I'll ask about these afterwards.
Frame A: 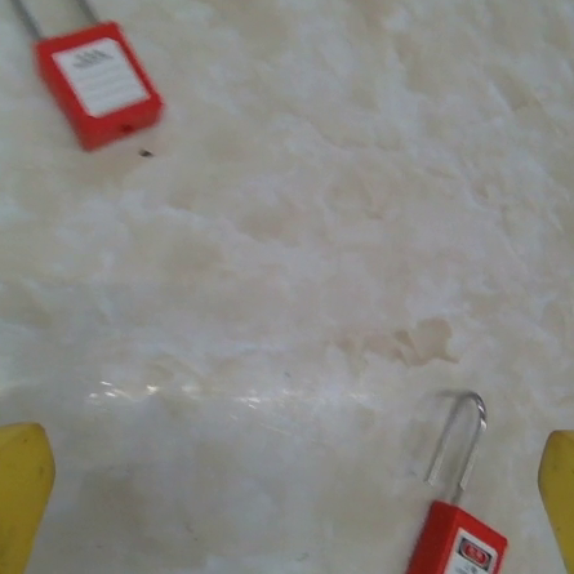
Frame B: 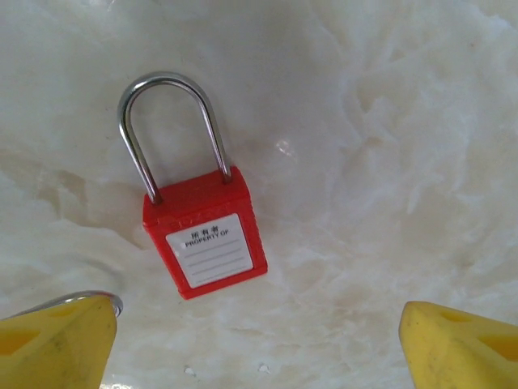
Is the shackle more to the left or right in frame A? right
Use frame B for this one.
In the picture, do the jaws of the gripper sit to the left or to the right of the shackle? right
